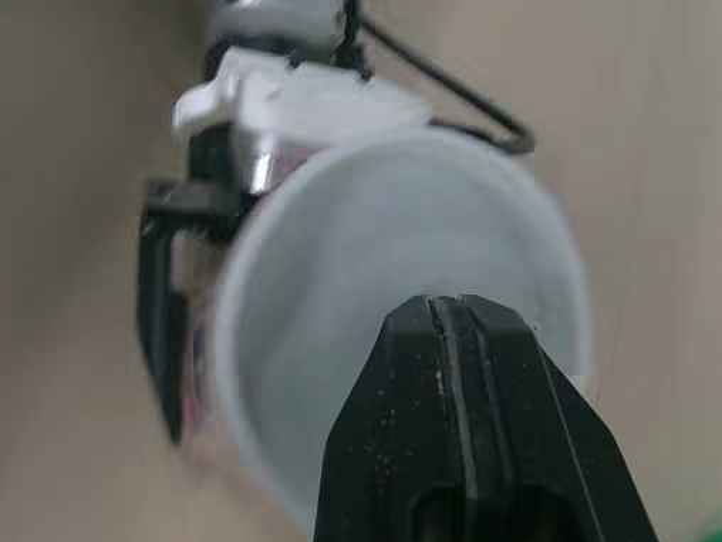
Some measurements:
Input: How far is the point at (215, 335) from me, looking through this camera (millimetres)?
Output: 81 millimetres
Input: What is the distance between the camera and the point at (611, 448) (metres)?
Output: 0.061 metres
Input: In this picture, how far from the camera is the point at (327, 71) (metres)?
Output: 0.154 metres
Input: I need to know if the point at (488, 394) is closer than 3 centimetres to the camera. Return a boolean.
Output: false
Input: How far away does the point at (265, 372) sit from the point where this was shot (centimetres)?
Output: 9.7 centimetres
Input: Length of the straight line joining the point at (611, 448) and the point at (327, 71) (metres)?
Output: 0.125 metres
